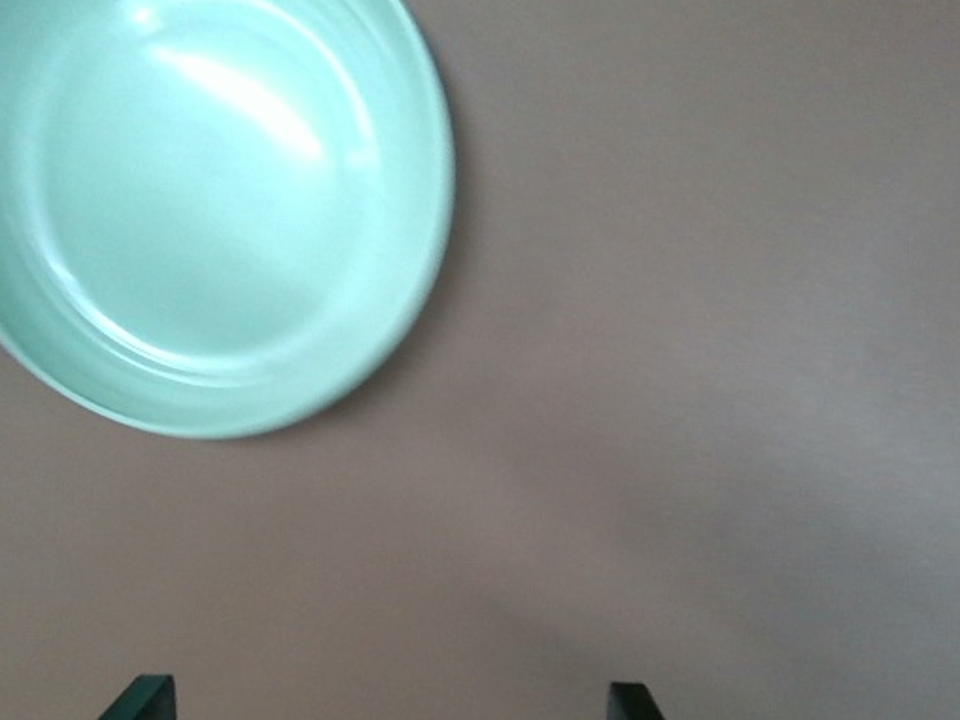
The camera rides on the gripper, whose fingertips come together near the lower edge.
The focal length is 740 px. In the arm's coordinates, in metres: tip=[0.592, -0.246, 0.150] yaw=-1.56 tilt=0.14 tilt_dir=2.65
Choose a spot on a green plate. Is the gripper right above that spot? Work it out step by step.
Green plate: pixel (188, 182)
Going straight down, the gripper lands at: (439, 507)
Gap right in the picture: about -0.097 m
Gap up in the picture: about 0.137 m
Picture right, in the arm's axes = (cos(yaw), sin(yaw)) = (cos(-1.56), sin(-1.56)) = (0.011, -1.000)
Picture up, in the arm's axes = (-sin(yaw), cos(yaw)) = (1.000, 0.011)
Move = gap right * picture right + gap up * picture up = -0.097 * (0.011, -1.000) + 0.137 * (1.000, 0.011) = (0.136, 0.099) m
New position = tip + move = (0.592, -0.246) + (0.136, 0.099) = (0.728, -0.147) m
Distance to move = sqrt(0.136^2 + 0.099^2) = 0.168 m
Lined up (within 0.02 m)? 0.168 >= 0.02, so no
